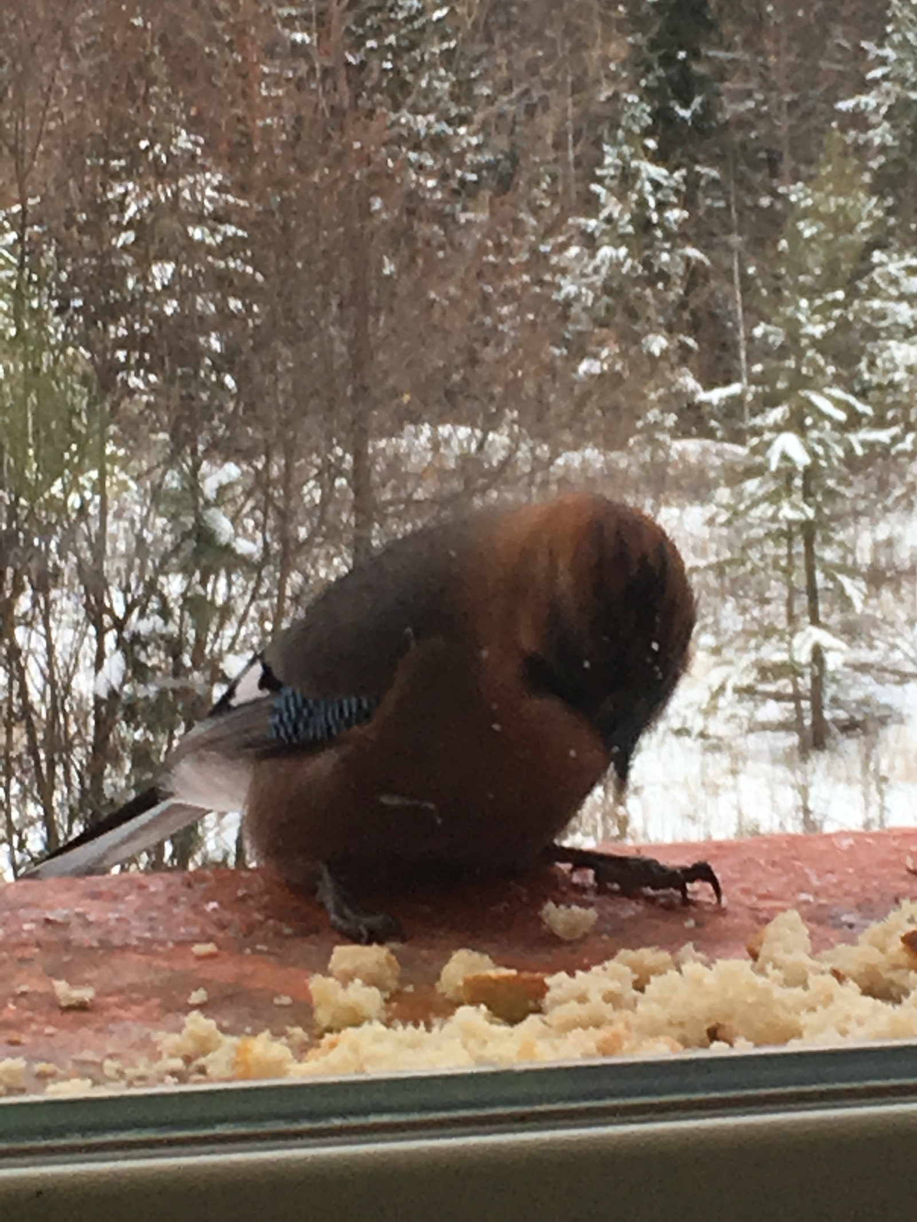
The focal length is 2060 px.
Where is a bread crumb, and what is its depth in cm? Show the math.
Location: (506, 993)
Endpoints: (462, 990), (543, 995)
Size in pixels = sqrt((543 - 462)^2 + (995 - 990)^2) = 81 px
Physical size ≈ 2.4 cm
Depth = focal length * physical size / size in pixels = 2060 * 2.4 / 81 = 61.0 cm
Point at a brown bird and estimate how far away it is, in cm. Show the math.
Location: (439, 709)
Endpoints: (38, 875), (689, 586)
Size in pixels = sqrt((689 - 38)^2 + (875 - 586)^2) = 712 px
Physical size ≈ 24.1 cm
Depth = focal length * physical size / size in pixels = 2060 * 24.1 / 712 = 69.7 cm
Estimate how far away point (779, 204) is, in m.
0.739
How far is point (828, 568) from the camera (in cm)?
74.7
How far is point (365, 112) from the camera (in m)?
0.738
